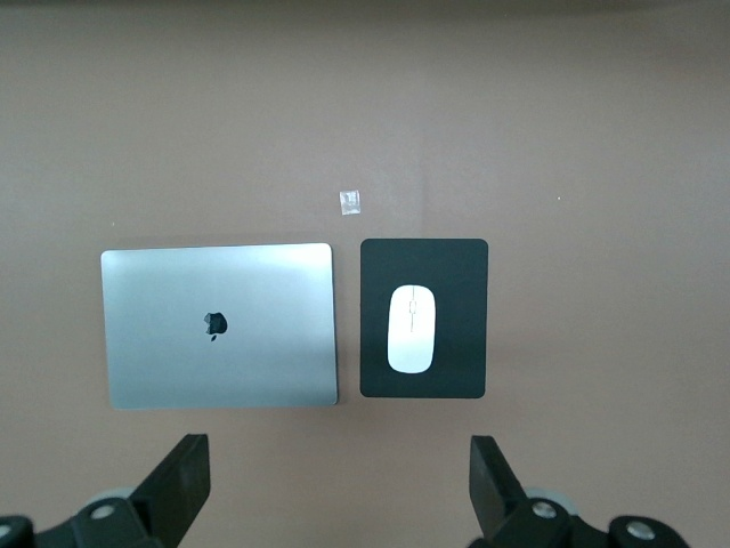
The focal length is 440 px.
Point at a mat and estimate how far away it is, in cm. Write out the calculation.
Pixel: (456, 263)
Edges: (424, 239), (424, 397)
Apparent span = 397 - 239 = 158 px
Actual span: about 20.8 cm
Distance from the camera = focal length * actual span / apparent span = 440 * 20.8 / 158 = 57.9 cm
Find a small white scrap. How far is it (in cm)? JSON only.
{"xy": [350, 201], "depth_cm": 56.7}
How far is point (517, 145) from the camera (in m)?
0.555
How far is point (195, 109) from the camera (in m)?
0.567
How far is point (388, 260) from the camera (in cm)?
57.1
